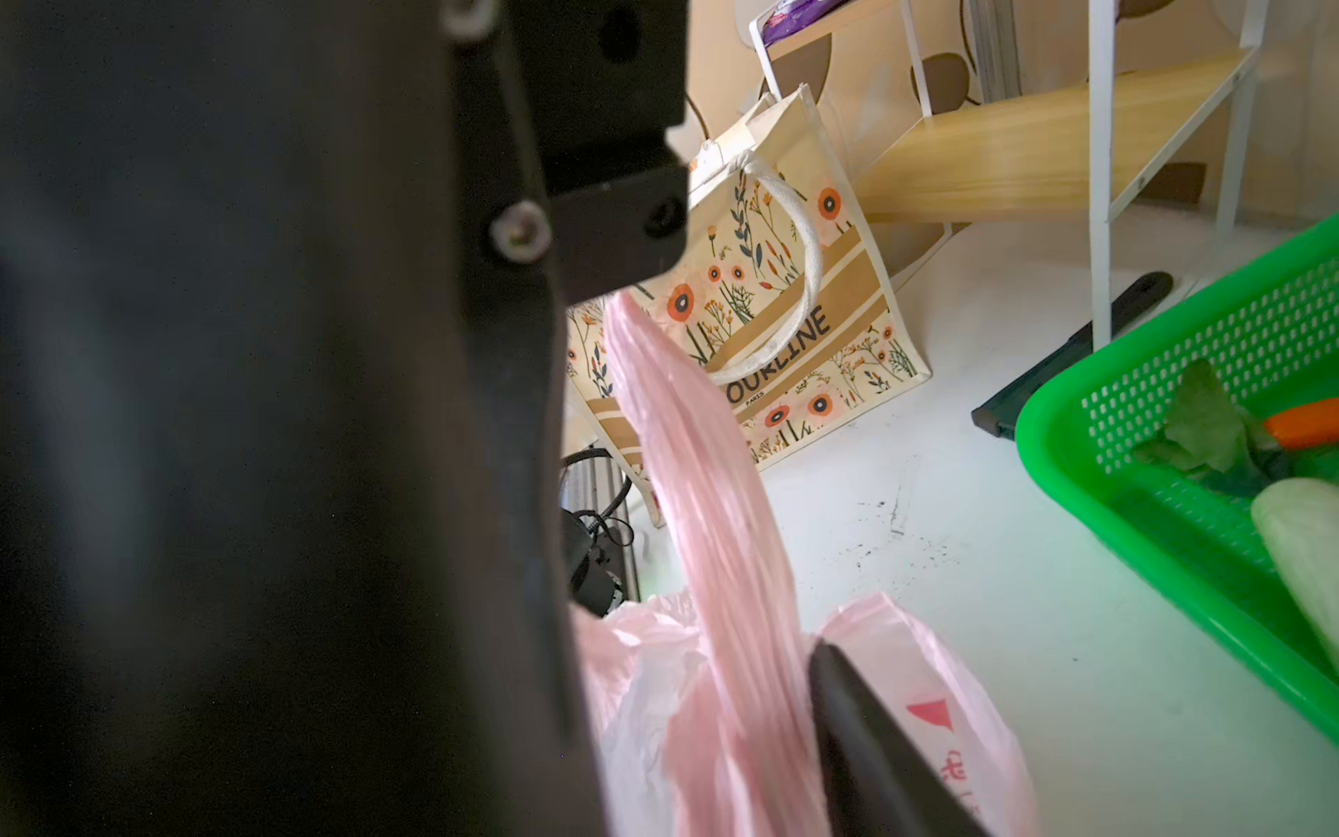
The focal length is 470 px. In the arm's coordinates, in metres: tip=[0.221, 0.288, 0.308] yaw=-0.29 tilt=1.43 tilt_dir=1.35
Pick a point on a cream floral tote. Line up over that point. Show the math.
Cream floral tote: at (782, 289)
Spot straight below the gripper: below the image
Error right in the image: about 0.049 m
Error up in the image: about 0.377 m
Image right, in the arm's axes = (cos(yaw), sin(yaw)) = (cos(-0.29), sin(-0.29)) = (0.958, -0.286)
Image up, in the arm's axes = (-sin(yaw), cos(yaw)) = (0.286, 0.958)
Move = error right * image right + error up * image up = 0.049 * (0.958, -0.286) + 0.377 * (0.286, 0.958) = (0.155, 0.347) m
Target = tip + move = (0.221, 0.288) + (0.155, 0.347) = (0.376, 0.635) m
Length of the move = sqrt(0.155^2 + 0.347^2) = 0.380 m
Already lined up (within 0.02 m)? 0.380 >= 0.02, so no
